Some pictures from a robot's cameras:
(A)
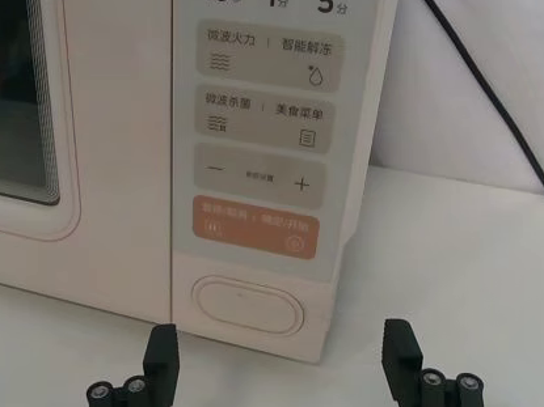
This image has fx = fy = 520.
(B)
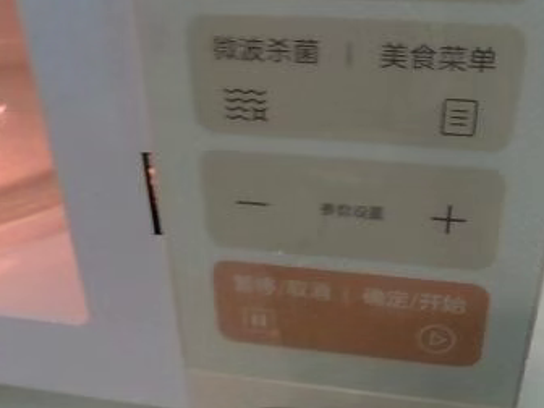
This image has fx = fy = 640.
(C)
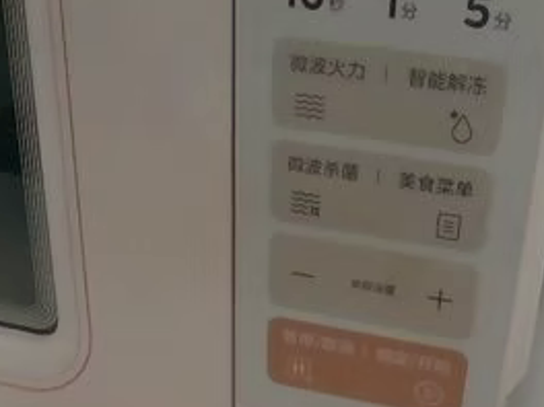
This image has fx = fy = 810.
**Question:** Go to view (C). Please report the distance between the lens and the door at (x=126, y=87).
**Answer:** Approximately 0.224 m.

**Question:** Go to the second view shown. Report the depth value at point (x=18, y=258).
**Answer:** About 0.226 m from the camera.

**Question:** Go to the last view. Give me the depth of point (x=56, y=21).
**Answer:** It's 0.226 m away.

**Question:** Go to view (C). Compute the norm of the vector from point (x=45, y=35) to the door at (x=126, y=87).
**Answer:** It comes to 0.026 m.

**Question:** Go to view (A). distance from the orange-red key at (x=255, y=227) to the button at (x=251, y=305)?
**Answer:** Roughly 0.046 m.

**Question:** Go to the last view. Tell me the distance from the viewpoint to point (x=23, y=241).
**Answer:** It's 0.260 m away.

